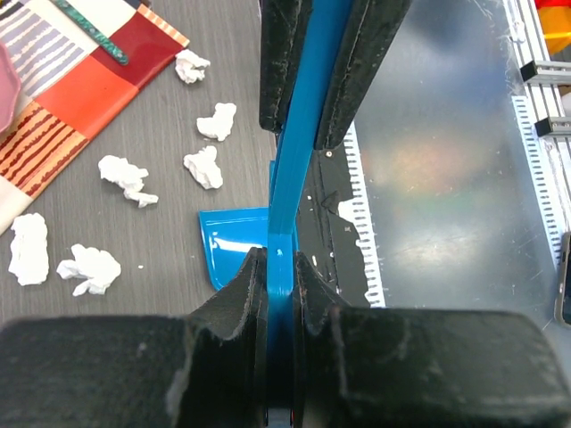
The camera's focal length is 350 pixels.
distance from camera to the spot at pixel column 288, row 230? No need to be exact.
about 4 inches
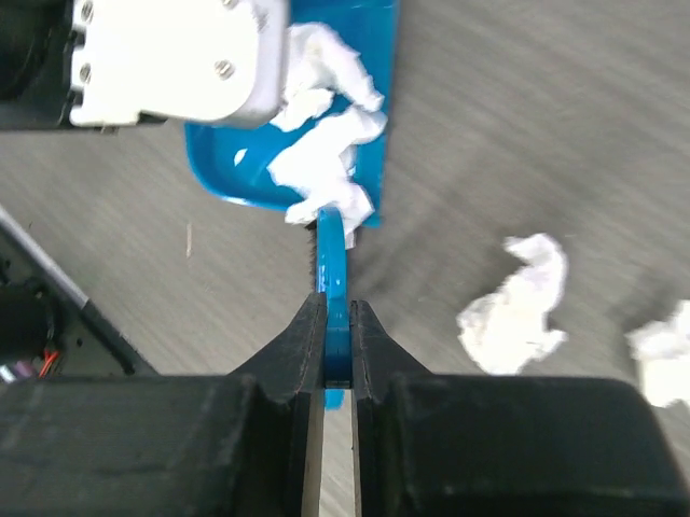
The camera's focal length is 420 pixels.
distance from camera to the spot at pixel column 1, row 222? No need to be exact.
about 14 inches
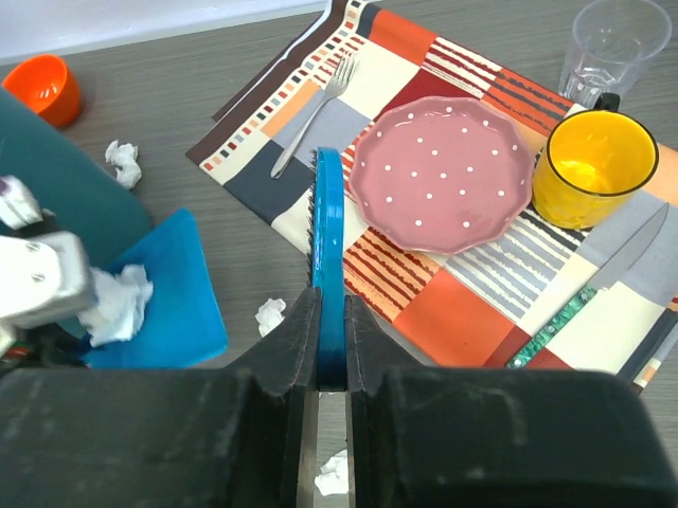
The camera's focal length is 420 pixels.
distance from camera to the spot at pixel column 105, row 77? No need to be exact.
about 25 inches
